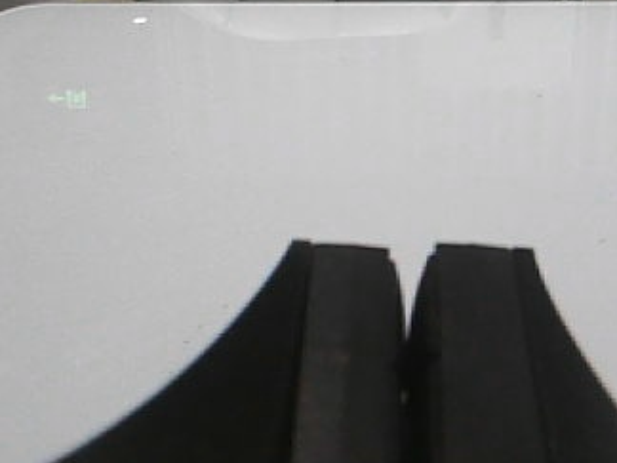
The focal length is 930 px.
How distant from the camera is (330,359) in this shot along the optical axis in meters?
0.093

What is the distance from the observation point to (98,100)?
0.695m

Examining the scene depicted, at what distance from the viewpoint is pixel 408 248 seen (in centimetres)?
49.1

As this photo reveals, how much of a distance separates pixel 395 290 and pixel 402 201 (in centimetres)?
43.4

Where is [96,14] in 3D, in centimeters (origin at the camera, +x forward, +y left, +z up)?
(87.6, 19.7, 20.1)

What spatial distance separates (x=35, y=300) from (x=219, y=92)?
268 mm

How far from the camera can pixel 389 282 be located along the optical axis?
106 millimetres

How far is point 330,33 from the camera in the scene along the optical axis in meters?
0.811

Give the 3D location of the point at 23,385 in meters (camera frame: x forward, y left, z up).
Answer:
(0.417, 0.116, -0.062)

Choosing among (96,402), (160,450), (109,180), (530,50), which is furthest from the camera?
(530,50)

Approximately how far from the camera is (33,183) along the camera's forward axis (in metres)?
0.580

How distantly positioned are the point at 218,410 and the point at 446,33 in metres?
0.750

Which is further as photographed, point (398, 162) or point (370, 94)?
point (370, 94)

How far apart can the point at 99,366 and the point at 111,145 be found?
0.234 m

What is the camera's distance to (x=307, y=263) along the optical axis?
11.0 cm

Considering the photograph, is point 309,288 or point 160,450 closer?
point 160,450

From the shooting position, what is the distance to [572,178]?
551 mm

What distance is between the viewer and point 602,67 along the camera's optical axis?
0.708 m

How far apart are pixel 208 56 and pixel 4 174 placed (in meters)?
0.226

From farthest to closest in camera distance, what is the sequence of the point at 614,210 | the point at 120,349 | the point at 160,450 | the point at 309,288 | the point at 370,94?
the point at 370,94 → the point at 614,210 → the point at 120,349 → the point at 309,288 → the point at 160,450

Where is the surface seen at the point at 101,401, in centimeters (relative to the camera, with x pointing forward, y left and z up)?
(40.5, 8.2, -6.7)

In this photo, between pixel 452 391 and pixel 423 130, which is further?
pixel 423 130

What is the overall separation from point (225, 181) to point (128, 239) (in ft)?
0.251
